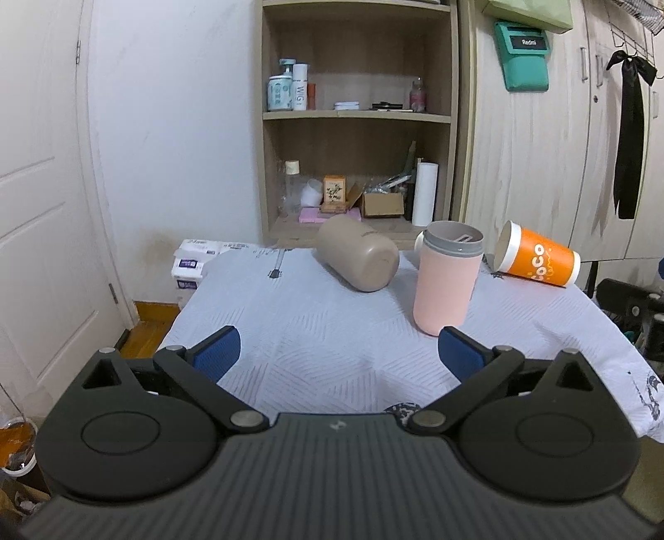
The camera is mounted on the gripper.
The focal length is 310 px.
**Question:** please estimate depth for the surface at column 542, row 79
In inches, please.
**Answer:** 20.6 inches.

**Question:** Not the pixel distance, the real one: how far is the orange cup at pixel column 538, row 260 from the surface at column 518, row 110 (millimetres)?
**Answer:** 435 millimetres.

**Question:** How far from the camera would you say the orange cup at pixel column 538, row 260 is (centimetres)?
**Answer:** 38.4 centimetres.

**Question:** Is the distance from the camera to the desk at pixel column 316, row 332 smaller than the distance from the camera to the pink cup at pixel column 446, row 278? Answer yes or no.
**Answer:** No.

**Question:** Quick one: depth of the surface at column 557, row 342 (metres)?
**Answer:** 0.289 metres.

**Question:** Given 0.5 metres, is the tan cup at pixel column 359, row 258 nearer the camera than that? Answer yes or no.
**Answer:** Yes.

